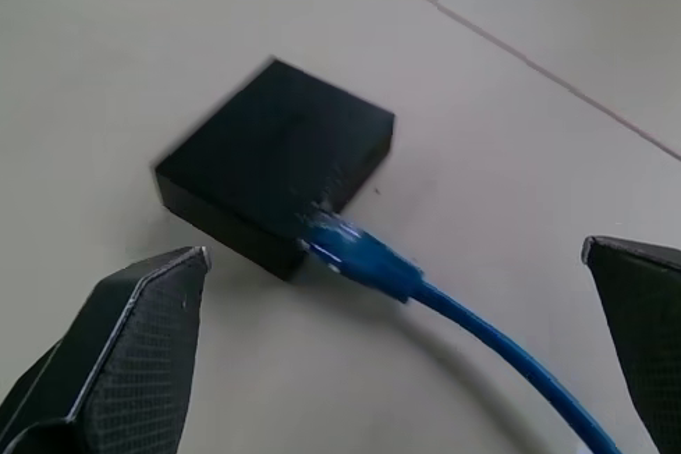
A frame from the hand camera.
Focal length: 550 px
Hey, how wide's the small black box at <290, 148>, in inches? No need to be exact. Write numbers in words. Two inches
Tell me how far into the scene the small black box at <290, 148> sits, measured from the camera. Give it in inches. No need to be exact. Write numbers in words. Six inches
